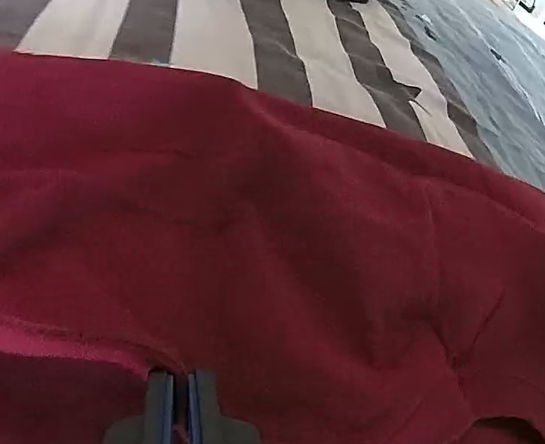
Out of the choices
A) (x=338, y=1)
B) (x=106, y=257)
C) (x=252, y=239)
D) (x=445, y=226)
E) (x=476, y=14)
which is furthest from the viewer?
(x=476, y=14)

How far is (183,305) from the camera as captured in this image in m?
0.151

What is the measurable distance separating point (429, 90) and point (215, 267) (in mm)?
356

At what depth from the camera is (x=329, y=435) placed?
0.471 ft

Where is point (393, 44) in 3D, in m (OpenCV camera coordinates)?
(0.141, -0.196, 0.479)

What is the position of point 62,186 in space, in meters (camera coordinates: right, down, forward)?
(-0.076, -0.014, 0.157)

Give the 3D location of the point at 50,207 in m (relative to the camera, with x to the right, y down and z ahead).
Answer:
(-0.078, -0.006, 0.151)

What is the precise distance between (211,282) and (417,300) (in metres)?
0.090

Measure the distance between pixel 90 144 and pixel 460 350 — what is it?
186mm

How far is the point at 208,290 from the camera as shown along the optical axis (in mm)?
158

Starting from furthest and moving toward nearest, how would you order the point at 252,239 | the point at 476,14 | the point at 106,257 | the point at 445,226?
the point at 476,14 > the point at 445,226 > the point at 252,239 > the point at 106,257

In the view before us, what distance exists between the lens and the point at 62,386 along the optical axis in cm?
12.8

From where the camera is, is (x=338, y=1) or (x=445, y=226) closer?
(x=445, y=226)

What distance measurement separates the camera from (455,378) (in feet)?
0.599

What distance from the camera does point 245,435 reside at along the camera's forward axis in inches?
3.40

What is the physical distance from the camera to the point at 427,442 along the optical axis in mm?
158

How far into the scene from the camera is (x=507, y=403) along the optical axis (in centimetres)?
19.2

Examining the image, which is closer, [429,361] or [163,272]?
[163,272]

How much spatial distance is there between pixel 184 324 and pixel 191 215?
0.151 feet

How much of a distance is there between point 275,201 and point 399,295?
0.064 meters

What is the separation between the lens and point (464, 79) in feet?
1.705

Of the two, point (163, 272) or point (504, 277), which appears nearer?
point (163, 272)

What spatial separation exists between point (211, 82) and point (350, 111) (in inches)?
5.56
